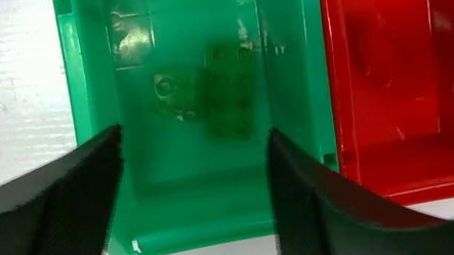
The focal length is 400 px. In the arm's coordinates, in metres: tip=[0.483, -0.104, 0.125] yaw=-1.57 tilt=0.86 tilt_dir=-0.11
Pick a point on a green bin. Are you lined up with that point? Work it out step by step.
Green bin: pixel (87, 43)
Going straight down, the gripper lands at: (180, 110)
Error right in the picture ~ -0.046 m
Error up in the picture ~ 0.036 m
Picture right, in the arm's axes = (cos(yaw), sin(yaw)) = (cos(-1.57), sin(-1.57)) = (0.001, -1.000)
Picture up, in the arm's axes = (-sin(yaw), cos(yaw)) = (1.000, 0.001)
Move = error right * picture right + error up * picture up = -0.046 * (0.001, -1.000) + 0.036 * (1.000, 0.001) = (0.036, 0.046) m
Target = tip + move = (0.483, -0.104) + (0.036, 0.046) = (0.519, -0.058) m
Length of the move = sqrt(0.036**2 + 0.046**2) = 0.058 m
Lined up (within 0.02 m)? 0.058 >= 0.02, so no
